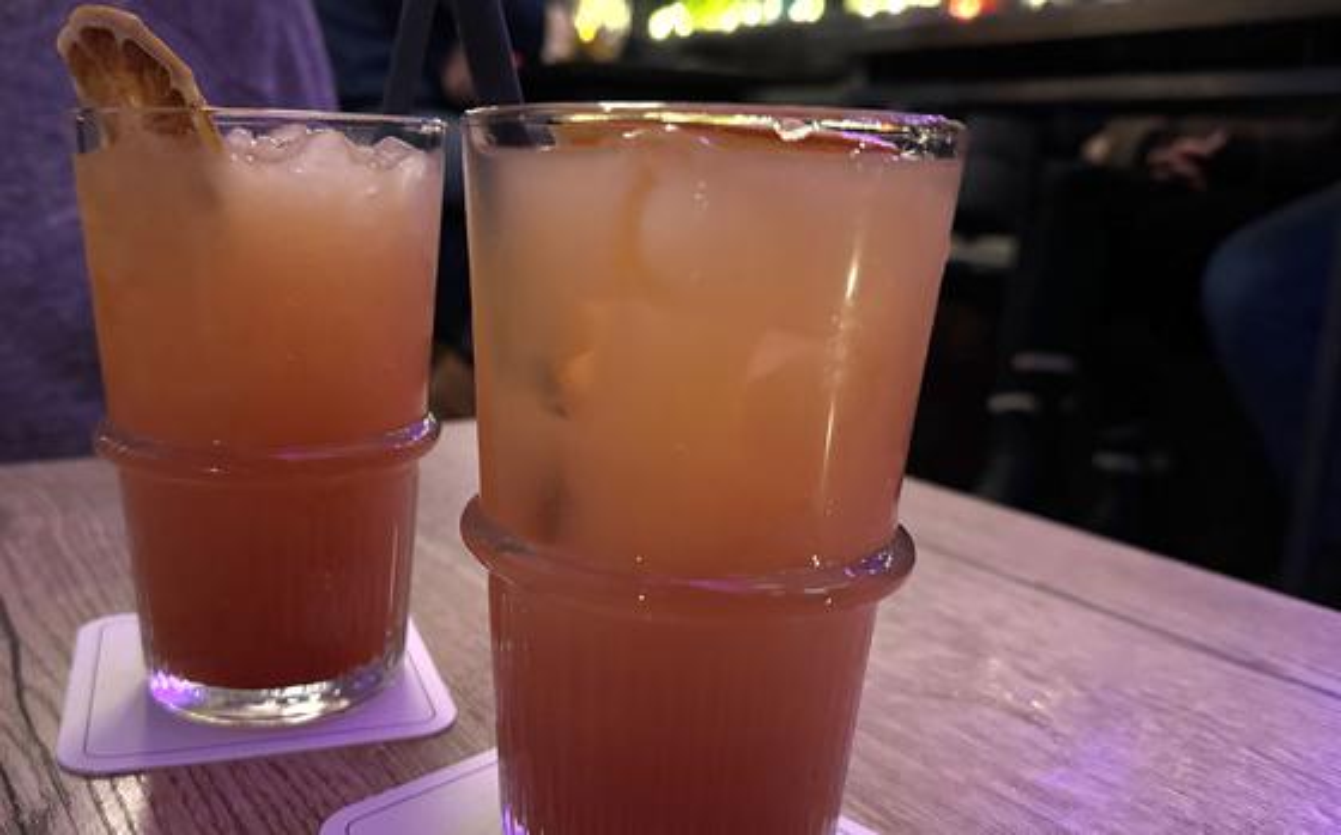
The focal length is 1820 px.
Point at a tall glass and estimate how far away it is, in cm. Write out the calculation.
Position in the image: (267, 393)
Edge pixels: (257, 111), (271, 723)
Span in pixels = sqrt((271 - 257)**2 + (723 - 111)**2) = 612 px
Real span ~ 14.0 cm
Depth = focal length * real span / span in pixels = 1820 * 14.0 / 612 = 41.6 cm
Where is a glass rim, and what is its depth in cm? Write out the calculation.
Position in the image: (729, 116)
Edge pixels: (470, 111), (963, 125)
Span in pixels = sqrt((963 - 470)**2 + (125 - 111)**2) = 493 px
Real span ~ 9.1 cm
Depth = focal length * real span / span in pixels = 1820 * 9.1 / 493 = 33.6 cm
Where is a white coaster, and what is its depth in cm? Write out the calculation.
Position in the image: (171, 740)
Edge pixels: (65, 711), (453, 711)
Span in pixels = 453 - 65 = 388 px
Real span ~ 8.8 cm
Depth = focal length * real span / span in pixels = 1820 * 8.8 / 388 = 41.3 cm
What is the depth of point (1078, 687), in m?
0.451
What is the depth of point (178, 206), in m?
0.402
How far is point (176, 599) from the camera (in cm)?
42.3
